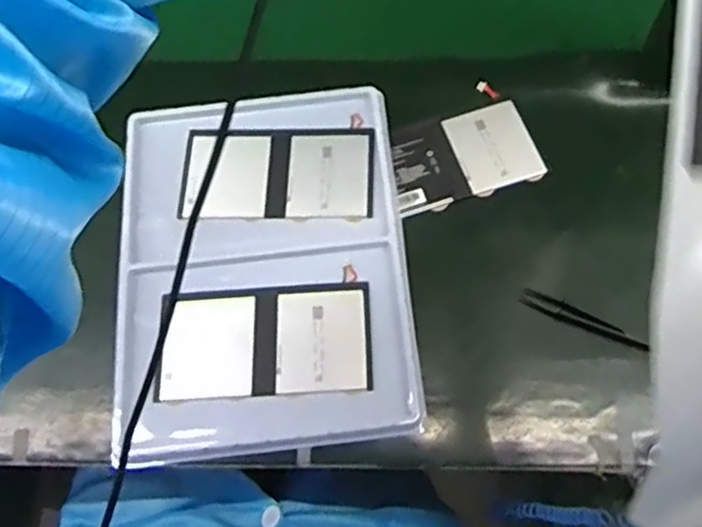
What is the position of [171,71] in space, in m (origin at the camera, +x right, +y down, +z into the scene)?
(-0.174, -0.187, 0.664)

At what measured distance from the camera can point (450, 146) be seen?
62.5 cm

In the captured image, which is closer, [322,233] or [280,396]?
[280,396]

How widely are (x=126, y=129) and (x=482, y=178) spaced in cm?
33.6

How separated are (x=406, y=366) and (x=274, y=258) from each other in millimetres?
148

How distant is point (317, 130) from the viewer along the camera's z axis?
2.075ft

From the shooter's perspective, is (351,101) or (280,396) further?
(351,101)

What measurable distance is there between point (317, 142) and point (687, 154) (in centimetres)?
48.0

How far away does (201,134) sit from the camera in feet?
2.108

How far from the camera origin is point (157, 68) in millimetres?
663

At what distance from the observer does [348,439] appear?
521 mm

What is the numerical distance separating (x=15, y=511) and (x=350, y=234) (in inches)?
19.40

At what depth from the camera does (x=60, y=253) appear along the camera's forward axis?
217mm

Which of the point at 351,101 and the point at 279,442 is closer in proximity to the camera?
the point at 279,442

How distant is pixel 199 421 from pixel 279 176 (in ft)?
0.741

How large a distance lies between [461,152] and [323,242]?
156 millimetres

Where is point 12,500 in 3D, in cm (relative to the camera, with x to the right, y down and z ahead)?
(-36.9, 25.8, 75.5)

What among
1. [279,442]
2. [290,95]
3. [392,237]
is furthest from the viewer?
[290,95]

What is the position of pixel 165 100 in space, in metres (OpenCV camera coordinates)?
(-0.177, -0.156, 0.654)

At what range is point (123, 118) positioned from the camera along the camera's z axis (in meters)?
0.644

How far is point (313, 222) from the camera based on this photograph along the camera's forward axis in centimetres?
60.1

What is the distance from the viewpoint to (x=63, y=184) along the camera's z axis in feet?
0.734

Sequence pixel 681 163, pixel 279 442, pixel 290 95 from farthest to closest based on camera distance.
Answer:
1. pixel 290 95
2. pixel 279 442
3. pixel 681 163
